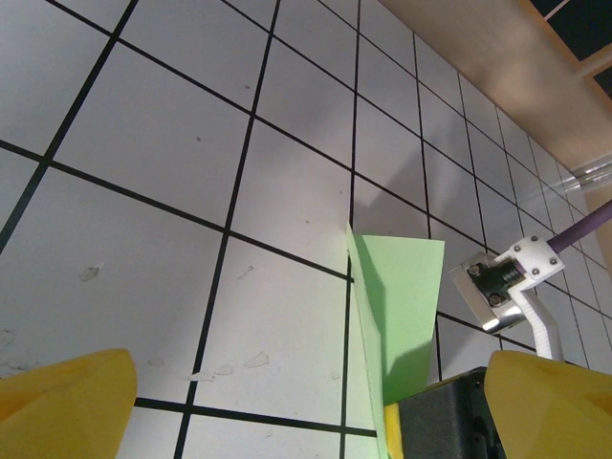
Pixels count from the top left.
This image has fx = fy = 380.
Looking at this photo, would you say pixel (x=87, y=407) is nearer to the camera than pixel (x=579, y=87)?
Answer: yes
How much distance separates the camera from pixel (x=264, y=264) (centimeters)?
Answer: 24.0cm
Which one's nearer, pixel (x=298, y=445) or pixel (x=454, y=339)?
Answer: pixel (x=298, y=445)
